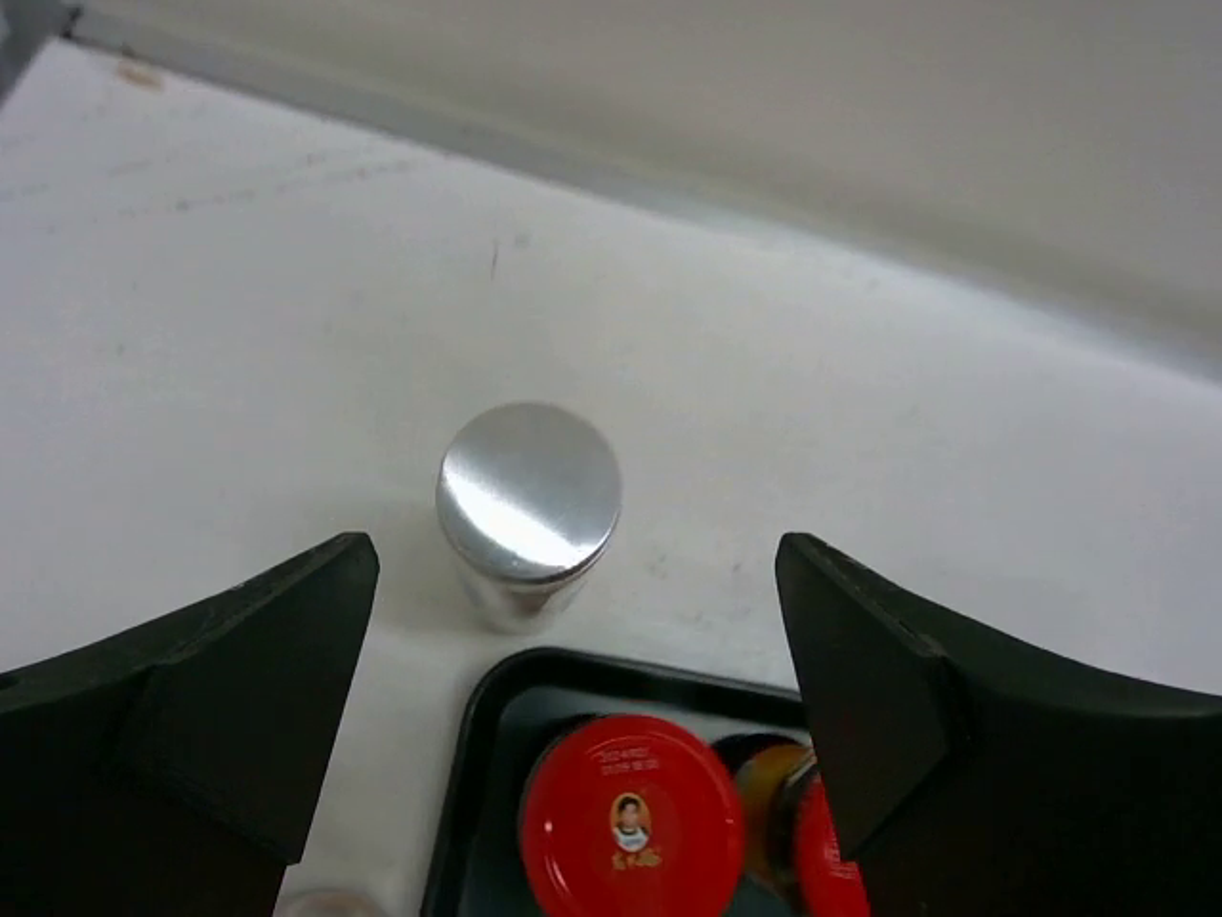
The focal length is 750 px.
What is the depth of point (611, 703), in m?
0.36
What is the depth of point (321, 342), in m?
0.40
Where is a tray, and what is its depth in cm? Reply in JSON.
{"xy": [537, 688], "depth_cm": 35.6}
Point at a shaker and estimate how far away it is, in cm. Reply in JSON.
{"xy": [527, 482], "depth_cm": 23.3}
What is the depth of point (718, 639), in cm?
37.5
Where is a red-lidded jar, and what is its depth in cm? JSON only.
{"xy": [631, 826], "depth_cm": 21.8}
